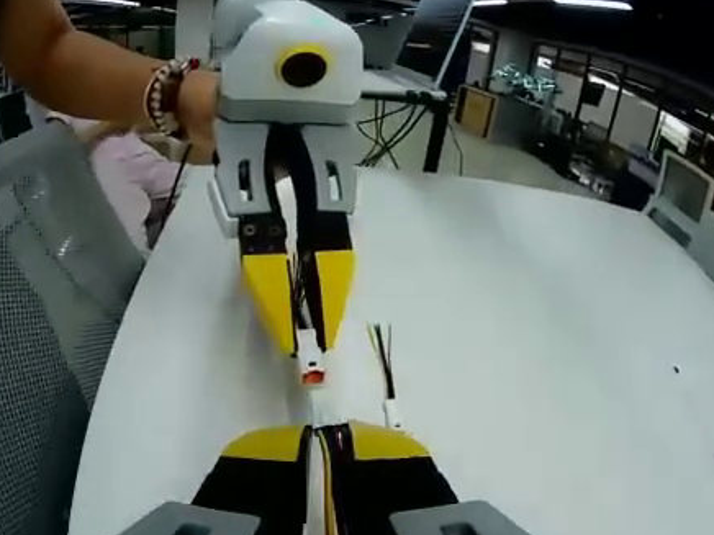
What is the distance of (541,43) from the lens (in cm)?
442.8

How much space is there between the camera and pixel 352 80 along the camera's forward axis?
0.16 meters

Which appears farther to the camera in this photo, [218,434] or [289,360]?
[289,360]

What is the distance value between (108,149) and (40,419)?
4.021ft

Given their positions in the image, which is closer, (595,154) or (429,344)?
(429,344)

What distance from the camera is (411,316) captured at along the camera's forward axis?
0.987 feet

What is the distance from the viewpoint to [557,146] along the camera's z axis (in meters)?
4.24

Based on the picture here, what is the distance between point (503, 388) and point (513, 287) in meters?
0.15

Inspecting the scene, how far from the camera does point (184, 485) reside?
0.497 ft

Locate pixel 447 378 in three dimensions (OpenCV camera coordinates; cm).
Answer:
(7.1, 8.4, 24.9)

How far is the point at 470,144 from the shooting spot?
4.19m

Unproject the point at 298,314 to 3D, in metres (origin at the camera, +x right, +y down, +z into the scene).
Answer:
(-0.028, 0.023, 0.167)

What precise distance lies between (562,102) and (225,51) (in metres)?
5.89

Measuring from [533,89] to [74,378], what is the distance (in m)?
5.99

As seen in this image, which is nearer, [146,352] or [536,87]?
[146,352]

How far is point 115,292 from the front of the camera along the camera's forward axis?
25.3 centimetres

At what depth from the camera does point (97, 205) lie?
247mm

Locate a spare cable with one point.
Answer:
(384, 355)
